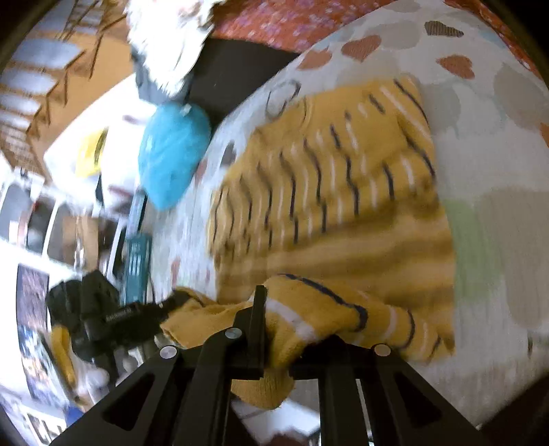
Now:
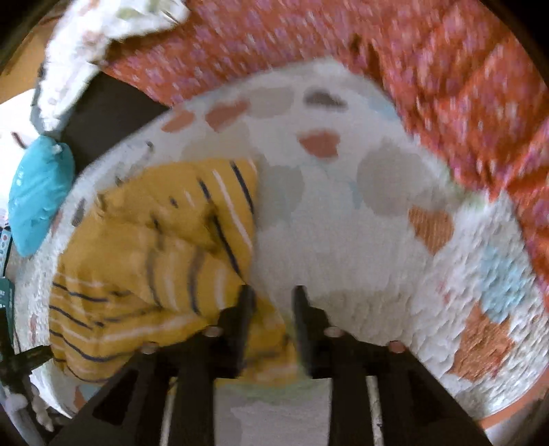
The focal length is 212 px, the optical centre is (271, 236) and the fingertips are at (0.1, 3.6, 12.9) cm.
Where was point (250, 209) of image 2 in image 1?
[424, 117]
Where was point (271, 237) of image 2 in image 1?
[445, 139]
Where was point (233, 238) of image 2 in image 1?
[419, 139]
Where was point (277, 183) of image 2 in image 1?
[436, 98]
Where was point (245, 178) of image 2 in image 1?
[412, 93]
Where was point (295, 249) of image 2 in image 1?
[468, 148]
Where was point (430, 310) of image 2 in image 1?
out of view
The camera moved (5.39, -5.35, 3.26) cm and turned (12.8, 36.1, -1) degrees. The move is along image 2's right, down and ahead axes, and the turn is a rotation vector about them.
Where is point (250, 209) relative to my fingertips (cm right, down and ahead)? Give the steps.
Same point in image 1: (424, 117)
Lens distortion: too large to triangulate
Estimated depth ≈ 21.3 cm
Right of the camera = (x − centre x) × depth / focal length = (250 − 271) × 21.3 / 212 = -2.1 cm
Down from the camera = (y − centre y) × depth / focal length = (209 − 236) × 21.3 / 212 = -2.7 cm
Offset = (right, down, depth) − fingertips = (-2.1, -2.7, 21.3) − (0.1, 3.6, 12.9) = (-2.2, -6.3, 8.4) cm
Between the fingers? no
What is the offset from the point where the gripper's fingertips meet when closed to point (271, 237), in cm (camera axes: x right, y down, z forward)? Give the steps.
Same point in image 1: (445, 139)
Lens distortion: too large to triangulate
Estimated depth ≈ 20.5 cm
Right of the camera = (x − centre x) × depth / focal length = (271 − 271) × 20.5 / 212 = 0.0 cm
Down from the camera = (y − centre y) × depth / focal length = (237 − 236) × 20.5 / 212 = 0.1 cm
Offset = (right, down, depth) − fingertips = (0.0, 0.1, 20.5) − (0.1, 3.6, 12.9) = (-0.1, -3.5, 7.6) cm
Between the fingers? no
